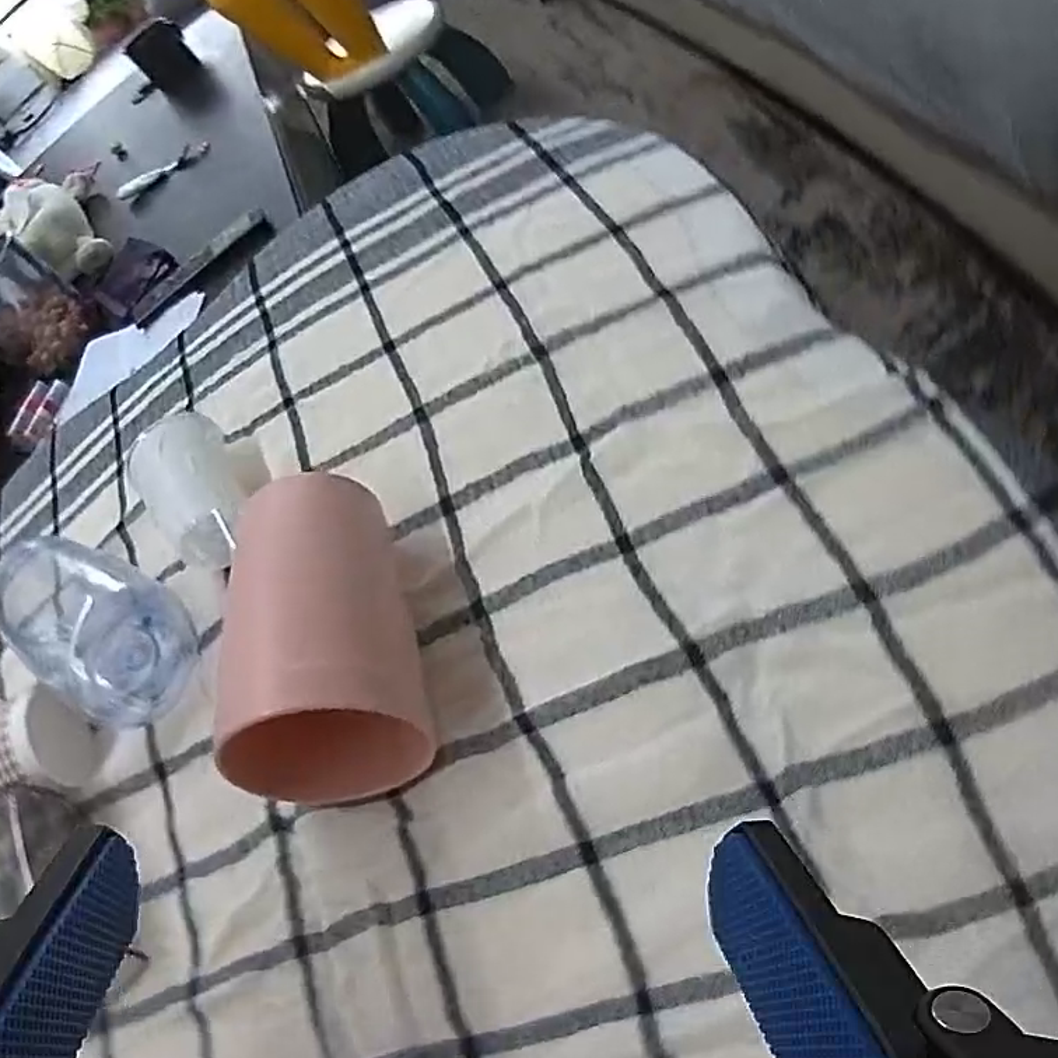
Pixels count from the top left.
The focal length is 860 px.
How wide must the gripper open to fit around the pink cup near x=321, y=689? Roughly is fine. About 64 mm.
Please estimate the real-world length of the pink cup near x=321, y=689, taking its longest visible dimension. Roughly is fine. It's 120 mm long.
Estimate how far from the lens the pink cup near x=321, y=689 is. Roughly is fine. I'd say 254 mm.
